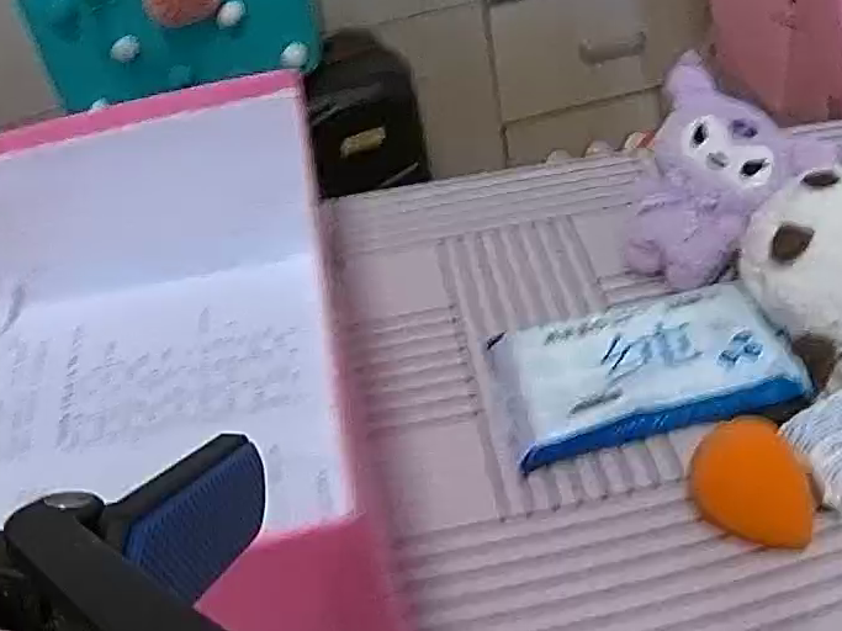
Looking at the image, the purple plush is positioned relative to the blue tissue pack in this vertical direction: up.
the location of the purple plush at x=698, y=178 relative to the orange sponge at x=753, y=486, in camera left/right, up/down, forward/back: 0.003 metres to the left, 0.118 metres up and 0.118 metres forward
To reach the horizontal middle of the picture, the blue tissue pack must slide left.
